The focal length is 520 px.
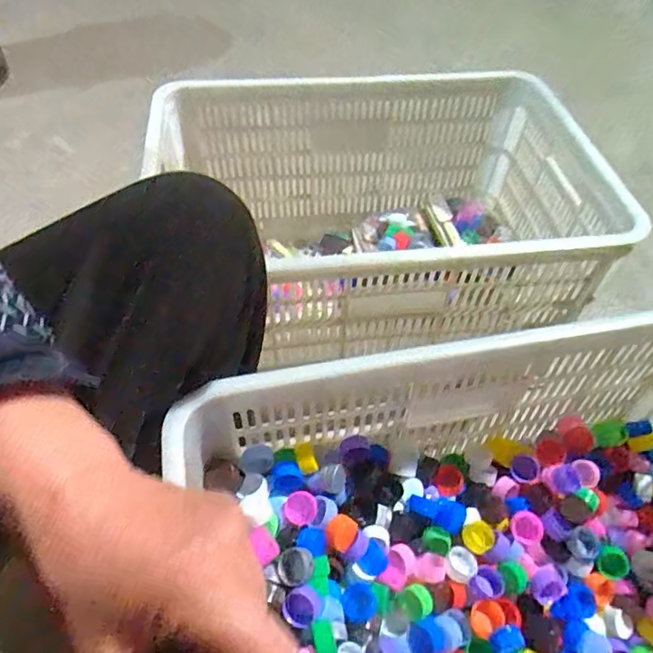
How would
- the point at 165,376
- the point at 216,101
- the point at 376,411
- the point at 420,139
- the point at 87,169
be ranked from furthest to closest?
the point at 87,169, the point at 420,139, the point at 216,101, the point at 376,411, the point at 165,376

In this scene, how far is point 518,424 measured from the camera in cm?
64.2

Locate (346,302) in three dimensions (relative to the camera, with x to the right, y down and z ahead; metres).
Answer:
(0.025, -0.030, 0.646)

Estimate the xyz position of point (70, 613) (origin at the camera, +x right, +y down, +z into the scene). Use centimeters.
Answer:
(-9.7, 10.9, 19.9)

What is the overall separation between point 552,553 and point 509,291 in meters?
0.31

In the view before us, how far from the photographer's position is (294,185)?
930mm

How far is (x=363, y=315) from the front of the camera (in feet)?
2.22

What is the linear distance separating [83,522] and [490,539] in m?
0.47

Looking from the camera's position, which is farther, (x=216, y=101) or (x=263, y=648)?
(x=216, y=101)

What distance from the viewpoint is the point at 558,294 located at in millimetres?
679

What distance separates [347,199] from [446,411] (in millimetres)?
534

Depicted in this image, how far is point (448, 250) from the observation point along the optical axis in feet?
1.89

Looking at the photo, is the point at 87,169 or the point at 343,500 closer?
the point at 343,500

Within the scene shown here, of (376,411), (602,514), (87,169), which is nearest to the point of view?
(376,411)

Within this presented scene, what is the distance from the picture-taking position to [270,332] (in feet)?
2.21

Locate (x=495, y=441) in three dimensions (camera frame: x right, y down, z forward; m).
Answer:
(0.207, 0.141, 0.637)

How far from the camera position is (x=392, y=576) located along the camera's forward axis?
1.713ft

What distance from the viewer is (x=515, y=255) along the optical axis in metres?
0.59

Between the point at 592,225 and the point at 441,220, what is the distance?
10.41 inches

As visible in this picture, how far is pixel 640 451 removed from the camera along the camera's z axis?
0.65 meters

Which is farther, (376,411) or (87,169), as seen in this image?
(87,169)

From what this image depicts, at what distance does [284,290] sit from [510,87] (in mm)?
528

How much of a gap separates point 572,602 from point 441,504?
176 millimetres
